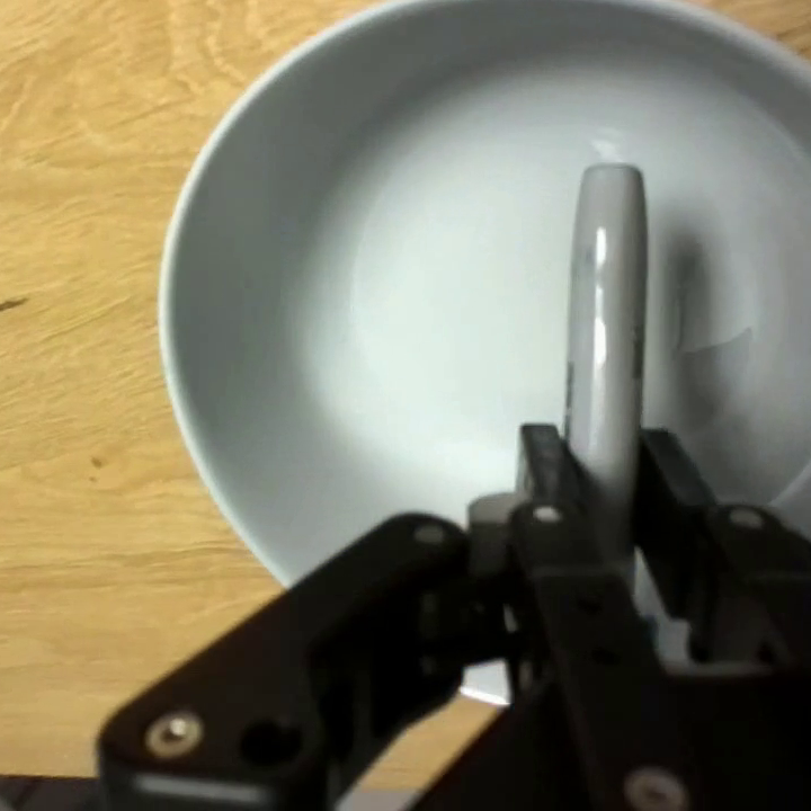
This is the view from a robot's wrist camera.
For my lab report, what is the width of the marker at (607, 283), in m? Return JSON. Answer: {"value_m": 0.014}
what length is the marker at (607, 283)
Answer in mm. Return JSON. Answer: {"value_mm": 61}
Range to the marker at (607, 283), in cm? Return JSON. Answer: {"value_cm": 15.3}
